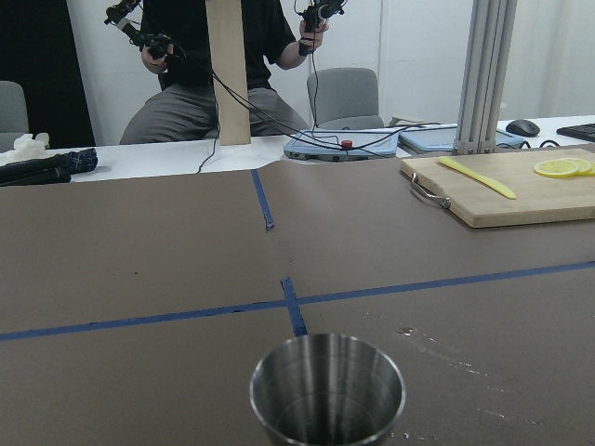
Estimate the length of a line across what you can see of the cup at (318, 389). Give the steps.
Physical size ≈ 4.9 cm
Endpoints: (249, 389), (403, 389)
Size in the image = 403 - 249 = 154 px
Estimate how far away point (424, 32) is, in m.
2.60
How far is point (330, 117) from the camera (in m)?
2.21
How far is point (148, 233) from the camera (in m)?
0.52
